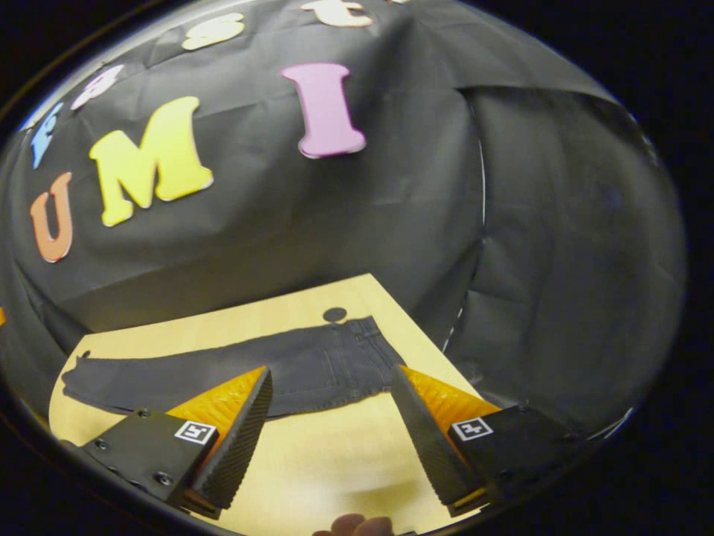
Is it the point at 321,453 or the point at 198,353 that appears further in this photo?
the point at 198,353

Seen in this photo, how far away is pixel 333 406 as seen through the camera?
27.8 centimetres

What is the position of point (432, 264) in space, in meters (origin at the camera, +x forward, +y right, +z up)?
(0.663, 0.218, 0.012)

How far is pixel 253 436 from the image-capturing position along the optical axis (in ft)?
0.253

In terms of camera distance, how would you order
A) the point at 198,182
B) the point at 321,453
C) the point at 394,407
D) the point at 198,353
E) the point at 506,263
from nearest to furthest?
the point at 321,453, the point at 394,407, the point at 198,353, the point at 198,182, the point at 506,263

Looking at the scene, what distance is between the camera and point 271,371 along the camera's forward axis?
1.140 feet

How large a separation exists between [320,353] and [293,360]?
0.163ft

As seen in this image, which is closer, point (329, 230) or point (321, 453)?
point (321, 453)

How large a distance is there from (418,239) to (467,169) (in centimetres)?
27.7

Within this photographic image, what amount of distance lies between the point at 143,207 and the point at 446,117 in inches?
31.92

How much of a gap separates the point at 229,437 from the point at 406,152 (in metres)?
0.645

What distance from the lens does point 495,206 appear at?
59.4 centimetres

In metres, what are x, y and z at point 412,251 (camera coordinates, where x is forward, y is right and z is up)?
(0.644, 0.153, 0.050)

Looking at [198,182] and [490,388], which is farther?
[490,388]

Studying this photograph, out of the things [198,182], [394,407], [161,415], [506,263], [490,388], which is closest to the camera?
[161,415]

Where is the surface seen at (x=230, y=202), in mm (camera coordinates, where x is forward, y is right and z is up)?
(437, -264, 162)

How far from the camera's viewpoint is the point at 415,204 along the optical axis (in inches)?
23.47

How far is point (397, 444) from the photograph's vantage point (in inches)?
8.31

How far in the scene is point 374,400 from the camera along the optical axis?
0.930 ft

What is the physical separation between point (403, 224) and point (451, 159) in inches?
9.86

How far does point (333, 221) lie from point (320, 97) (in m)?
0.341

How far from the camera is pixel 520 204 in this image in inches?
20.44

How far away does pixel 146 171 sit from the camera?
0.336m
